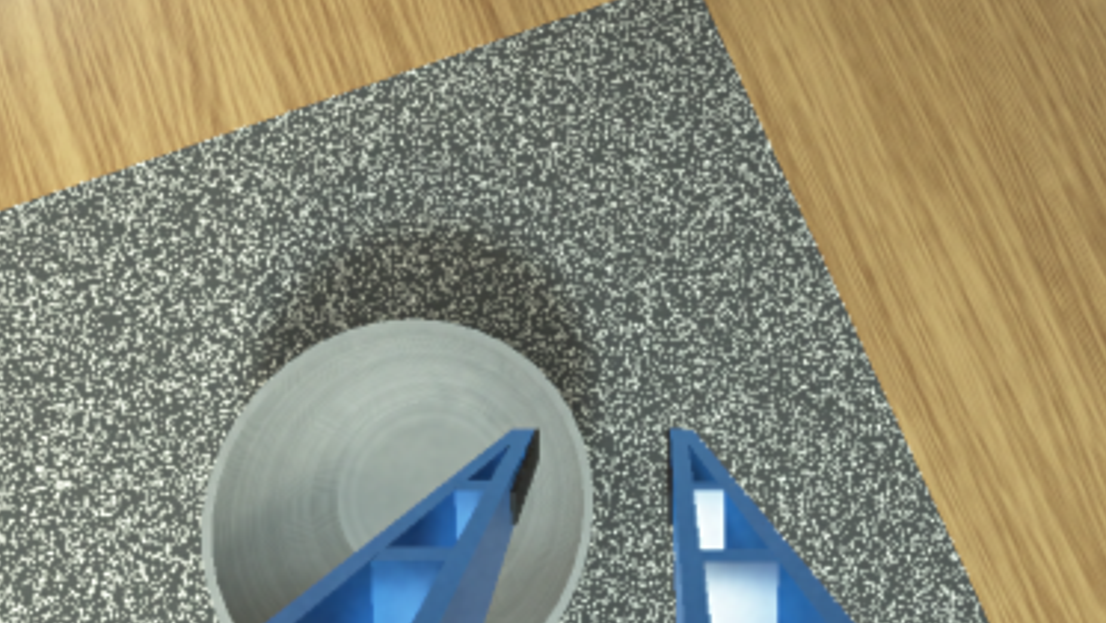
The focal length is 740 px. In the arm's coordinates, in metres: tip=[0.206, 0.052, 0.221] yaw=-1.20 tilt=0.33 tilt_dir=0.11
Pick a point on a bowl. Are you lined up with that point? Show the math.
Bowl: at (383, 455)
Spot straight below the gripper: (594, 407)
Offset right in the picture ≈ -0.077 m
Offset up in the picture ≈ -0.017 m
Picture right, in the arm's axes = (cos(yaw), sin(yaw)) = (cos(-1.20), sin(-1.20)) = (0.362, -0.932)
Picture up, in the arm's axes = (-sin(yaw), cos(yaw)) = (0.932, 0.362)
Move = offset right × picture right + offset up × picture up = -0.077 × (0.362, -0.932) + (-0.017) × (0.932, 0.362) = (-0.044, 0.066) m
Goal = tip + move = (0.206, 0.052) + (-0.044, 0.066) = (0.162, 0.118) m
Length of the move = √((-0.044)² + 0.066²) = 0.079 m
Lined up (within 0.02 m)? 0.079 ≥ 0.02, so no
